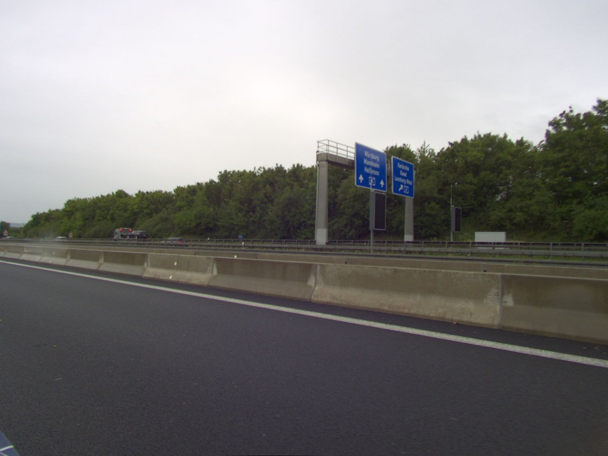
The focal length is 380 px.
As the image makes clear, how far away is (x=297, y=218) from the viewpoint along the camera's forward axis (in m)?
53.8

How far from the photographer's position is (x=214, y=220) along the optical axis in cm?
6679

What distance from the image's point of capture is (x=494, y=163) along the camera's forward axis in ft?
141

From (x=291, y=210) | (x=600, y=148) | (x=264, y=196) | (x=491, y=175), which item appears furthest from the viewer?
(x=264, y=196)

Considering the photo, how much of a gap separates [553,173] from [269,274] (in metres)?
39.3

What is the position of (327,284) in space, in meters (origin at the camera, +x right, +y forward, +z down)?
(0.48, 7.90, 1.14)

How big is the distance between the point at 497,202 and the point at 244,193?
39.8 meters

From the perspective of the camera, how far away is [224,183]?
71272 millimetres

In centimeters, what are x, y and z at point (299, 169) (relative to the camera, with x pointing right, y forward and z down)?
(-85, 6395, -957)

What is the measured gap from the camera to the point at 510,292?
597cm

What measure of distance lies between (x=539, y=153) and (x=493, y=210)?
6.85m

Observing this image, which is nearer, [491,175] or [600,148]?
[600,148]

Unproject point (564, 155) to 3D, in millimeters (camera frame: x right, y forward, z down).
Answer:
(24881, 38390, -6788)

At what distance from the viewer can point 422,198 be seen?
43.5 m

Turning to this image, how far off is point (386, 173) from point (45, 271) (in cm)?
2798

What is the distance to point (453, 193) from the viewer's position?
43.8 meters

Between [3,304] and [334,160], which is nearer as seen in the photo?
[3,304]

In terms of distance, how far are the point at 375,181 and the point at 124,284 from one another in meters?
25.9

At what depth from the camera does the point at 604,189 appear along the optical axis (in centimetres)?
3827

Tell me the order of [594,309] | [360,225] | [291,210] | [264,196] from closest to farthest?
[594,309]
[360,225]
[291,210]
[264,196]

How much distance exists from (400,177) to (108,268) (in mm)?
29876

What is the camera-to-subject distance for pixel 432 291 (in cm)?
670

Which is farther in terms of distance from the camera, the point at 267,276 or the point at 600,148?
the point at 600,148
